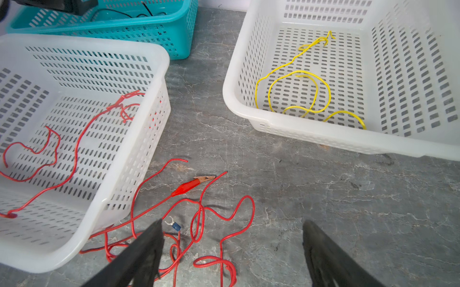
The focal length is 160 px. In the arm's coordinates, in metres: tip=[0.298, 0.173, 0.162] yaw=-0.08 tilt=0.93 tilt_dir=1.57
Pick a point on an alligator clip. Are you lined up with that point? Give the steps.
Alligator clip: pixel (186, 186)
Spot straight below the gripper: (241, 225)
Gap right in the picture: about -0.078 m
Gap up in the picture: about 0.049 m
Picture right, in the arm's axes = (cos(yaw), sin(yaw)) = (cos(-0.08), sin(-0.08)) = (0.997, -0.080)
Picture up, in the arm's axes = (-sin(yaw), cos(yaw)) = (0.080, 0.997)
Move = gap right * picture right + gap up * picture up = -0.078 * (0.997, -0.080) + 0.049 * (0.080, 0.997) = (-0.074, 0.055) m
Goal = tip + move = (0.298, 0.173) + (-0.074, 0.055) = (0.224, 0.228) m
Length of the move = sqrt((-0.074)^2 + 0.055^2) = 0.092 m
Lined up (within 0.02 m)? 0.092 >= 0.02, so no
